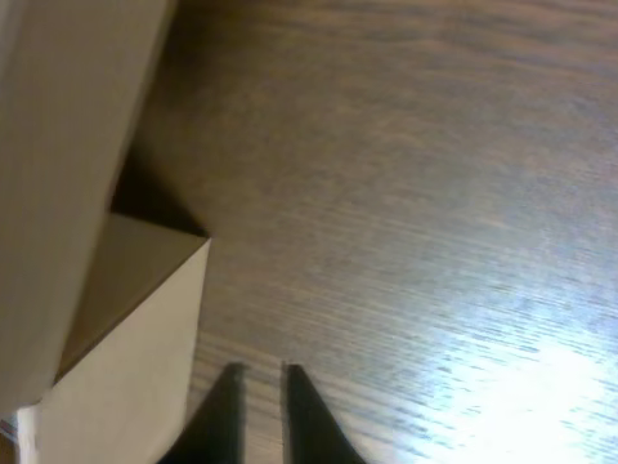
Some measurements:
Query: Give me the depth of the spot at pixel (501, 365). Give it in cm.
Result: 17.2
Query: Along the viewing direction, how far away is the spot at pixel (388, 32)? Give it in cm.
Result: 13.8
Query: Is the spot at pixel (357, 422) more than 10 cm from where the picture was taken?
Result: yes
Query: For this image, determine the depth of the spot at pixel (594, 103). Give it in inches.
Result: 5.4
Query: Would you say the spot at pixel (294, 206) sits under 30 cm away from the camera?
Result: yes
